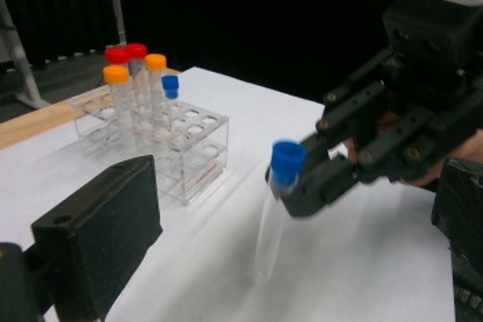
- Which fits the blank to make this true, farther from or closer to: 'the blue cap at (289,152) is ___ the camera than the orange cap at (116,73)'?
= closer to
- If the blue cap at (289,152) were pushed straight toward the orange cap at (116,73), which way would it move from the camera's view, left or right?
= left
- If a grasp were aimed at the exact centre of this view, on which side of the orange cap at (116,73) would the gripper close, left or right?
= right
- Would it be incorrect to say the blue cap at (289,152) sits farther from the lens than the orange cap at (116,73)?
= yes
